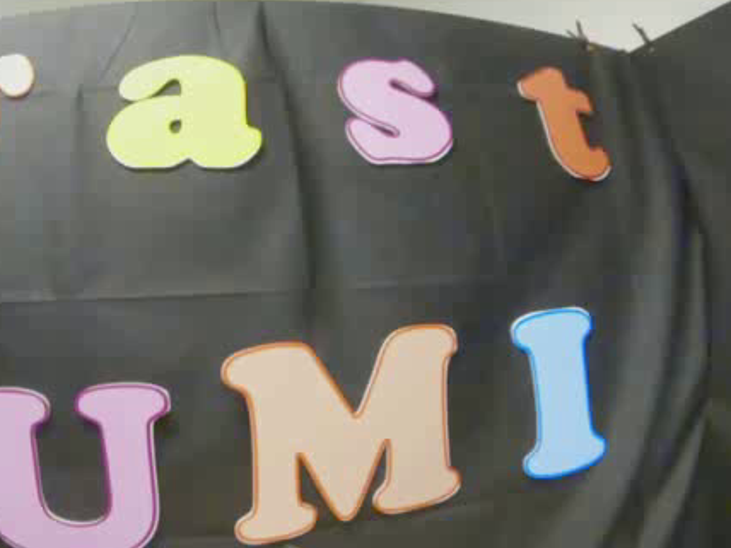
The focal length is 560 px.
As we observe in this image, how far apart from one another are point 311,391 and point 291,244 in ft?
0.83

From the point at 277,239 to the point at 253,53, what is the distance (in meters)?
0.41

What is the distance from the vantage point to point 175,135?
845 millimetres

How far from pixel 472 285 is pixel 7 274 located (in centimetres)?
73.4

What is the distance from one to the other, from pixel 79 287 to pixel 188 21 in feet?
2.06

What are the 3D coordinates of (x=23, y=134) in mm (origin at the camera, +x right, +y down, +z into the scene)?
(-536, -287, 774)

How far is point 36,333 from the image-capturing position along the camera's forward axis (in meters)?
0.69

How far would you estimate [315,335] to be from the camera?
817mm

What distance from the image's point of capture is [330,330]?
82.6cm

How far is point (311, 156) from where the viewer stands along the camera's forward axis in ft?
2.97

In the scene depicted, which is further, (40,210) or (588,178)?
(588,178)

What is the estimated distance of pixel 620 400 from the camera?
37.26 inches

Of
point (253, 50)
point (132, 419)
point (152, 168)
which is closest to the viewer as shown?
point (132, 419)

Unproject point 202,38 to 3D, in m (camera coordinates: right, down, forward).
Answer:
(-0.260, -0.509, 0.930)

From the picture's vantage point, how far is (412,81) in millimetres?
1013

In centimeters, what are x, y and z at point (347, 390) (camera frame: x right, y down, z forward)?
(-2.2, 19.2, 80.8)

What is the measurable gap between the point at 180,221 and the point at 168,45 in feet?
1.35

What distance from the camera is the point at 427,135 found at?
984mm

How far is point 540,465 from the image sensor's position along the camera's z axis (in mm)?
879

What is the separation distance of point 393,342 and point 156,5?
83.6cm

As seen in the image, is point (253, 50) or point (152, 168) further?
point (253, 50)

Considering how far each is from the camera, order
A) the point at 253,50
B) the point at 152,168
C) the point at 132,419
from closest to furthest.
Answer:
the point at 132,419 → the point at 152,168 → the point at 253,50
